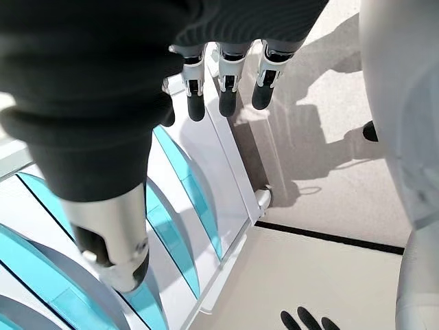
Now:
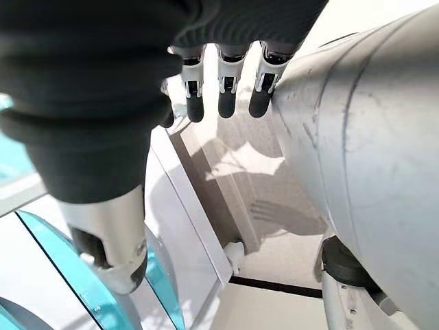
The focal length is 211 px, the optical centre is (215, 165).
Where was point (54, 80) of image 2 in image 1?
on the gripper
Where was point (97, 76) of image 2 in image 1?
on the gripper
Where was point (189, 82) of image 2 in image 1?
on the gripper
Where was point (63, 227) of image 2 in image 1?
hidden
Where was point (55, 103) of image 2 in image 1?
on the gripper
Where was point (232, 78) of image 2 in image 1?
on the gripper
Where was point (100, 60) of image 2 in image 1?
on the gripper
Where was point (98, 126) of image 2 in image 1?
on the gripper
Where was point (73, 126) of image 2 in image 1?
on the gripper
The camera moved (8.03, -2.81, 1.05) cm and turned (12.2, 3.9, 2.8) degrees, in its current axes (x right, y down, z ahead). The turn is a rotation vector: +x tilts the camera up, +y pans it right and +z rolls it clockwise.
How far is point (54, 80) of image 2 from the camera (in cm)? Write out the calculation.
Match in image 1: it moves with the camera, so can't triangulate
Depth ≈ 4.0 cm
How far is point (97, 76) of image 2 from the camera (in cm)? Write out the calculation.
Match in image 1: it moves with the camera, so can't triangulate
Depth ≈ 4.3 cm
